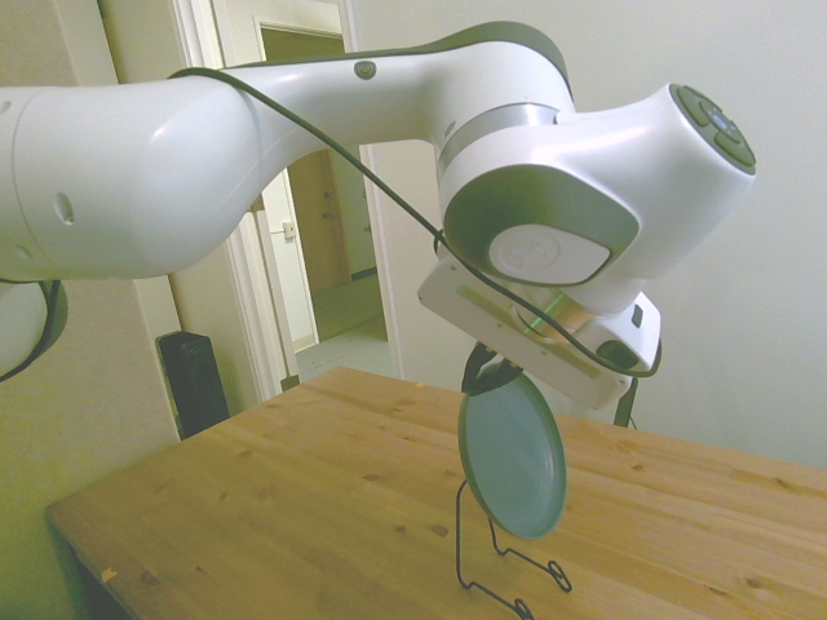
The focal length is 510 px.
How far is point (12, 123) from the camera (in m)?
0.253
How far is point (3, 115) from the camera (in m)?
0.255
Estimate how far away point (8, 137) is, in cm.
25.1
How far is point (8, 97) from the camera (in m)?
0.263
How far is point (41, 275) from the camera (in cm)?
29.4
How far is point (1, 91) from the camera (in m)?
0.270
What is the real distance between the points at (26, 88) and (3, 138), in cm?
4.2
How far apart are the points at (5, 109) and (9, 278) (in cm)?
9.5
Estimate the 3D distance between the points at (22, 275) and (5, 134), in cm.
8.2
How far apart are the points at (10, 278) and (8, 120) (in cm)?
9.2
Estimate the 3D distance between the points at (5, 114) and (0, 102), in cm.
1.1
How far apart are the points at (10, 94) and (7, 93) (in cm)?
0.3
